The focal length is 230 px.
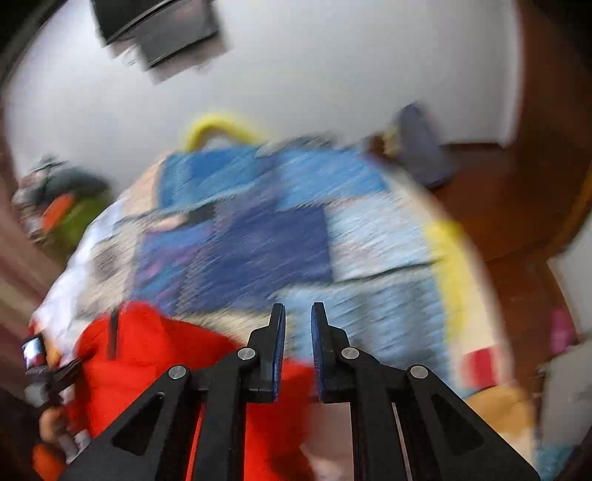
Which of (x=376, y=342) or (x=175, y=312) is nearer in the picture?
(x=376, y=342)

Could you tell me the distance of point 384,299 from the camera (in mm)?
236

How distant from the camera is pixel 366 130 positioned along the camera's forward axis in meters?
1.185

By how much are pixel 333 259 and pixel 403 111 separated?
1185mm

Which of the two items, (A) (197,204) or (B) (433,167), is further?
(B) (433,167)

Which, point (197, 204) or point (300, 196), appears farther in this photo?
point (197, 204)

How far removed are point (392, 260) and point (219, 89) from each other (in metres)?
1.179

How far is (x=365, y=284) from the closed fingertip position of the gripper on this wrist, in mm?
146

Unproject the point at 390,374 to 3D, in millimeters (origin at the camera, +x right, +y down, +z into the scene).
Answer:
(33, 45, 67)

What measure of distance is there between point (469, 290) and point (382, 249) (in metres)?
0.164

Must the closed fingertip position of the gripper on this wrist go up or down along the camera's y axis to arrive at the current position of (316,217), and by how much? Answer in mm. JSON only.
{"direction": "up", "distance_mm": 84}

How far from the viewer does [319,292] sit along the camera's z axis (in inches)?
10.31

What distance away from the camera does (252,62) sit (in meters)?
0.819

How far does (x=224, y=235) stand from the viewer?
1.179 ft

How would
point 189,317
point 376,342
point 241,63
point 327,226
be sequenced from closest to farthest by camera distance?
point 376,342 < point 189,317 < point 327,226 < point 241,63

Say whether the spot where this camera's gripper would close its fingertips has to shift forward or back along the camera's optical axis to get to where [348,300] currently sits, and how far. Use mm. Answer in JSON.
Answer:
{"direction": "forward", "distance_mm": 120}

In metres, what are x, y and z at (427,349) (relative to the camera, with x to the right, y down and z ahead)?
(0.138, 0.106, 0.198)

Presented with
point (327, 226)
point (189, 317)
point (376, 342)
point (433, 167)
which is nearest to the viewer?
point (376, 342)

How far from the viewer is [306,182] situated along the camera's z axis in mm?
407

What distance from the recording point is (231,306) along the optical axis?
0.253 meters

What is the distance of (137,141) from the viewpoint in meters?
1.002

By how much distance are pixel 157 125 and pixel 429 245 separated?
4.577 feet

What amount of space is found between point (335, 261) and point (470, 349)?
0.226 m

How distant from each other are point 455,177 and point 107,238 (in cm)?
169.7

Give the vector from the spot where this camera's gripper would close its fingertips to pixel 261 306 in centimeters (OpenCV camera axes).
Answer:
(-4.4, 2.9, 12.3)

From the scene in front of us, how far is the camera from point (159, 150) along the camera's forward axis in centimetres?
108.6

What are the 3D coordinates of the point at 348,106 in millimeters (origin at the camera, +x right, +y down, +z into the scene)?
(280, -798, 1061)
